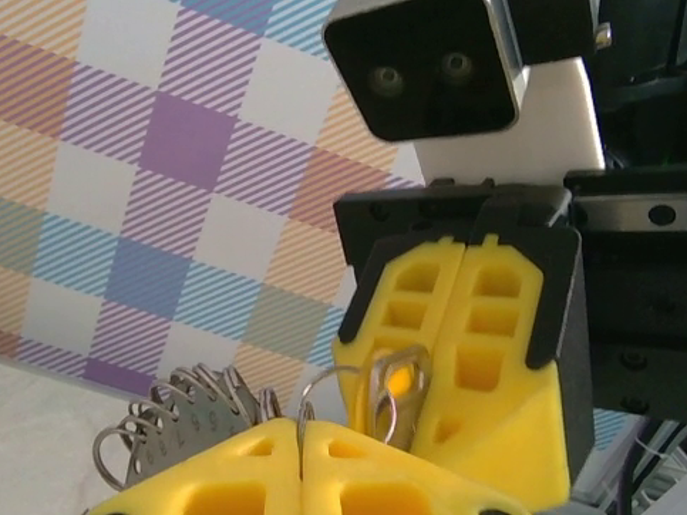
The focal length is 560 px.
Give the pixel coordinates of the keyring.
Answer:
(181, 417)

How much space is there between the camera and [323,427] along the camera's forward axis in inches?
3.42

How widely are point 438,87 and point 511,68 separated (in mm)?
17

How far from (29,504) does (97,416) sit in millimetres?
127

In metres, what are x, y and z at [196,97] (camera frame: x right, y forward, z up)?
(-0.154, 0.574, 0.169)

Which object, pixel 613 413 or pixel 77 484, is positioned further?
pixel 613 413

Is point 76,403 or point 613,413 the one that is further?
point 613,413

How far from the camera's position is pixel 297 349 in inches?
27.87

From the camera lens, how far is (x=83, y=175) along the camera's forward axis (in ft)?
1.959

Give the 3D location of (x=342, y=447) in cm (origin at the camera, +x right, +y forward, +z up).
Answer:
(0.0, 8.3, -2.8)

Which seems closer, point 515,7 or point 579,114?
point 515,7

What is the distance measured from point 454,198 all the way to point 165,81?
0.487 metres

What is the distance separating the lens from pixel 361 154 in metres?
0.613

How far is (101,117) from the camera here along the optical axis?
573mm

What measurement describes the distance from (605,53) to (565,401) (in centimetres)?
13.3

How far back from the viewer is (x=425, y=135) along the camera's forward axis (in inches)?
6.01

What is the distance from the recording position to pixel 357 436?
0.277 ft

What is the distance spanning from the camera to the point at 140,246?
63.7 centimetres
